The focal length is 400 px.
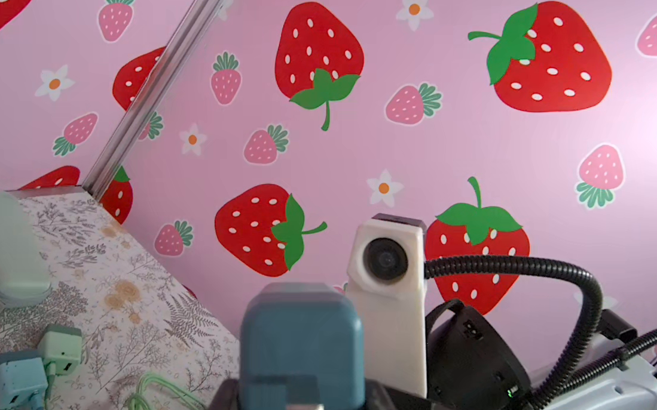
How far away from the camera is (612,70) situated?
0.659m

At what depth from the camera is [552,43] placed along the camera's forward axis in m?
0.668

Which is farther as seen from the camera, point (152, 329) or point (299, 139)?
point (299, 139)

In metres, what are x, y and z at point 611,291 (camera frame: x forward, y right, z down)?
(0.705, 0.463, 0.130)

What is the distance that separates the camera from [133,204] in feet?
2.734

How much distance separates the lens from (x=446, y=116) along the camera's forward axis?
709mm

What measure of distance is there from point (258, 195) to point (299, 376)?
0.707 m

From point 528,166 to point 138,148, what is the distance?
74.9 cm

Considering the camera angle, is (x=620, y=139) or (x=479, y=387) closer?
(x=479, y=387)

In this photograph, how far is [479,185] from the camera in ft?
2.343

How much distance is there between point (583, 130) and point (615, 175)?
84mm

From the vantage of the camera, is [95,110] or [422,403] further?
[95,110]

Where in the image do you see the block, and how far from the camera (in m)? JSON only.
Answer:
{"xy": [302, 354], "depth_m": 0.089}

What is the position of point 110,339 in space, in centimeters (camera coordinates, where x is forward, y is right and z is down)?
(55.1, -30.2, 17.2)

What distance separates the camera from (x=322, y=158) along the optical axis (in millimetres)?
753

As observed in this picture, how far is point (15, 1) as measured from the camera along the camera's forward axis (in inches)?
18.05

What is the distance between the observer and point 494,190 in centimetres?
71.1

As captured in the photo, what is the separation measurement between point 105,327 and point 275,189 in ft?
1.166
